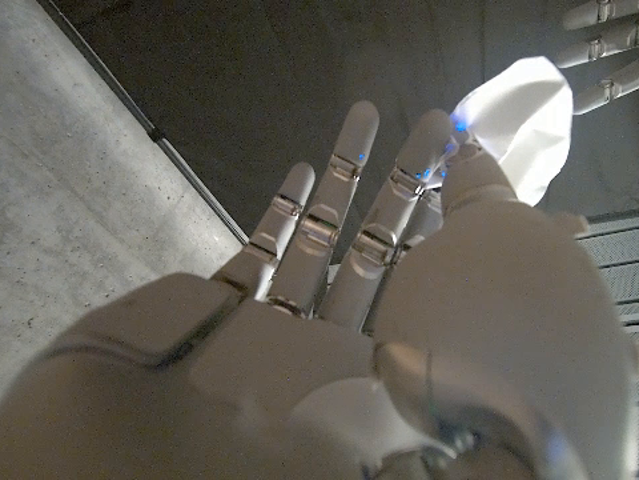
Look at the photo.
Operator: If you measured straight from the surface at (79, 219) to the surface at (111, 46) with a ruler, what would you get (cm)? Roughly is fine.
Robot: 33cm
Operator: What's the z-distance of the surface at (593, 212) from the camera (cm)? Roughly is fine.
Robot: 72cm
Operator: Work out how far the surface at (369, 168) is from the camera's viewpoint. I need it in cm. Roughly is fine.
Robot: 76cm
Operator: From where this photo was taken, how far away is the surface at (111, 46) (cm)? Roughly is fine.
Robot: 66cm
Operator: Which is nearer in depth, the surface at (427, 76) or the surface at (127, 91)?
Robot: the surface at (427, 76)
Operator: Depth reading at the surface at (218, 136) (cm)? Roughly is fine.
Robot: 77cm
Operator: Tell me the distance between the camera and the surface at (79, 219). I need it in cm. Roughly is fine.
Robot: 67cm
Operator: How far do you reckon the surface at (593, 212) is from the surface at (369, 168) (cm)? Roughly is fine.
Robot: 63cm
